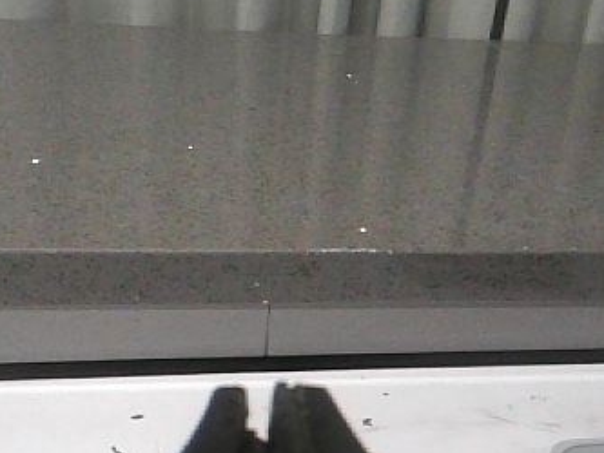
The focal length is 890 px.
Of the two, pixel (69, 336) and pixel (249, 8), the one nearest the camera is pixel (69, 336).
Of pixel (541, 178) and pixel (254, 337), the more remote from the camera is pixel (541, 178).
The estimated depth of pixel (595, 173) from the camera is 76cm.
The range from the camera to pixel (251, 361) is 62cm.
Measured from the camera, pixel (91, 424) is 55cm away.
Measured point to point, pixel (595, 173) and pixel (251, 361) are 34cm apart.
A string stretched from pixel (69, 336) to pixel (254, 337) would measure 12cm.
